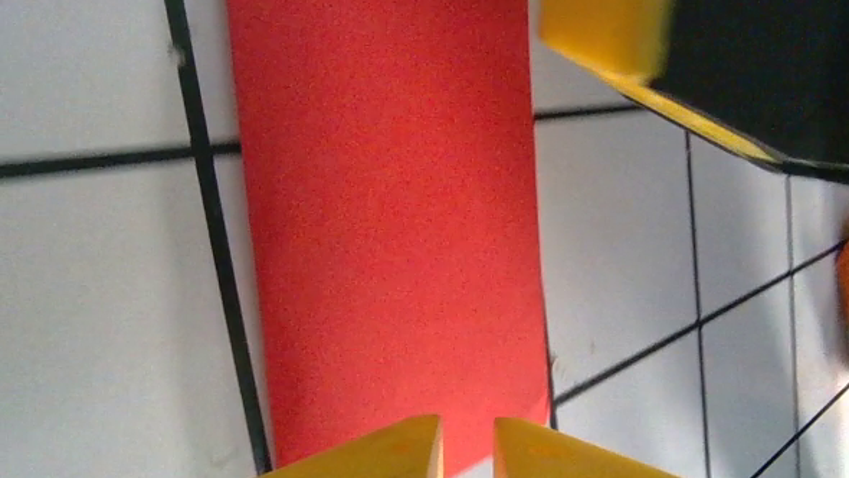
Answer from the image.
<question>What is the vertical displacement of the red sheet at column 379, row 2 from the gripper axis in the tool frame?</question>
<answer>up 6.1 centimetres</answer>
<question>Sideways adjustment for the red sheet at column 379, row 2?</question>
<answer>left 2.3 centimetres</answer>
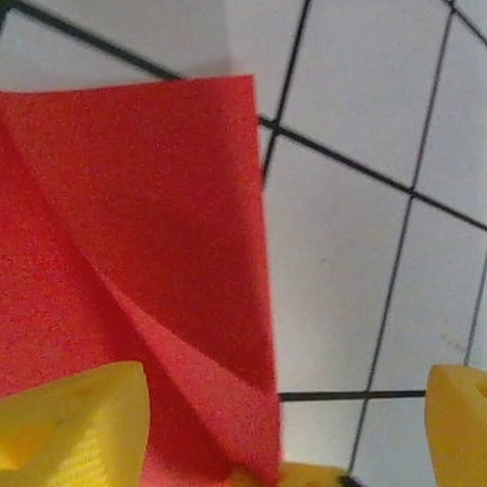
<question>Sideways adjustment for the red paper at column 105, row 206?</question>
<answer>left 5.2 centimetres</answer>
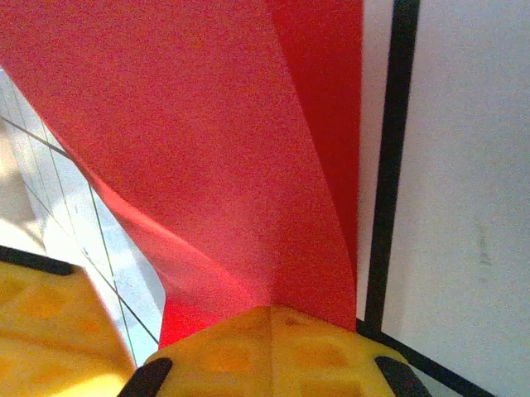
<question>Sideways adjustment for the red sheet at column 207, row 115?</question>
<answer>left 1.5 centimetres</answer>
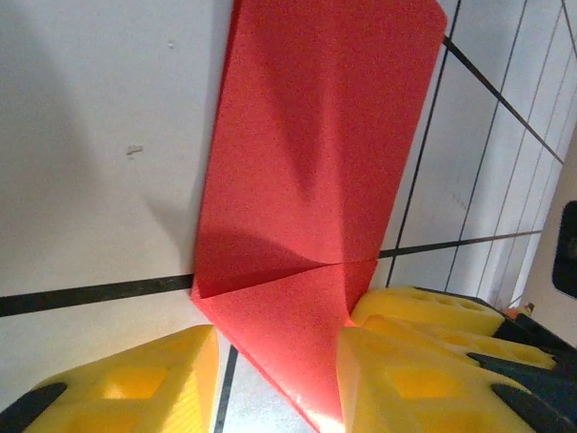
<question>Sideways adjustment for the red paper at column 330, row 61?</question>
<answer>right 1.7 centimetres</answer>
